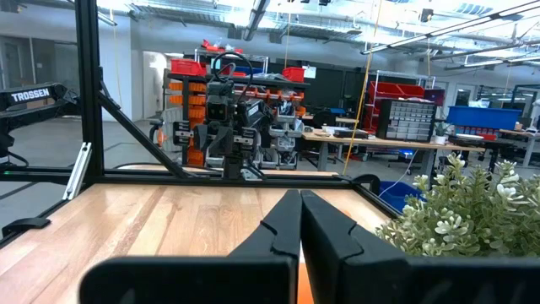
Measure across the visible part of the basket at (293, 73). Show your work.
True size: about 17.7 cm
Opposite edges: (283, 75), (304, 75)
Apparent size = 304 - 283 = 21 px
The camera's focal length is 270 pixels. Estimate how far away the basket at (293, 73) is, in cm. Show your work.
Depth = focal length * true size / apparent size = 270 * 17.7 / 21 = 227.6 cm
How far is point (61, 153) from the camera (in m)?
3.02
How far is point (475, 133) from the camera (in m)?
2.59
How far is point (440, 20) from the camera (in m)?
4.00
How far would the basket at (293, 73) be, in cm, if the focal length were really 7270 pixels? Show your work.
Depth = focal length * true size / apparent size = 7270 * 17.7 / 21 = 6127.6 cm
